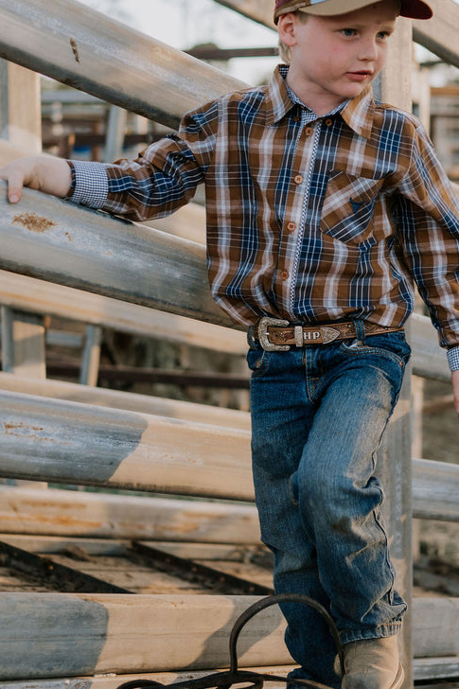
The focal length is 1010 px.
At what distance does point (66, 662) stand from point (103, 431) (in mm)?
418

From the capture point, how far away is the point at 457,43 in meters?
2.37

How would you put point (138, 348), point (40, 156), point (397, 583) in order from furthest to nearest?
point (138, 348), point (397, 583), point (40, 156)

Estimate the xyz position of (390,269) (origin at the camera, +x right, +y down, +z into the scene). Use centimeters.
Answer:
(31, -15, 198)

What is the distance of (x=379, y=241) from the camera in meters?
1.94

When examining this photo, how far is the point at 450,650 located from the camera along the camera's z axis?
2.43m

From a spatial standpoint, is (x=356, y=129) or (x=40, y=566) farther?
(x=40, y=566)

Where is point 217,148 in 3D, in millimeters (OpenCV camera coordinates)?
(-23, -377, 1922)

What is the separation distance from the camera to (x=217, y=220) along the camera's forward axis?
76.1 inches

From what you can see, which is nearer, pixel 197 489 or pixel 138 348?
pixel 197 489

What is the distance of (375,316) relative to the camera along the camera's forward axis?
1911 millimetres

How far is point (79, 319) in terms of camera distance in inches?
104

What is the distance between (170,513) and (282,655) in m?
1.09

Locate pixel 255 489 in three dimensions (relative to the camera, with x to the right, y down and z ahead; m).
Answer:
(0.05, 0.29, 2.04)

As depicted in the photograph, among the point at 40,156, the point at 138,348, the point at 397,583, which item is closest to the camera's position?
the point at 40,156

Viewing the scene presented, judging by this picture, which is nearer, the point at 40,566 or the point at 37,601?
the point at 37,601

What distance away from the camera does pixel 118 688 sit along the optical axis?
1.71 metres

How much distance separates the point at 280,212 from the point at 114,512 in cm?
148

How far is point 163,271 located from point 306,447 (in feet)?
1.36

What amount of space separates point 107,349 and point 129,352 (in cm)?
44

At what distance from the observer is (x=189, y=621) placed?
78.6 inches

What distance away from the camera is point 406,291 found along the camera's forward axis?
1982mm

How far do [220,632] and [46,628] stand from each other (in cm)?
39
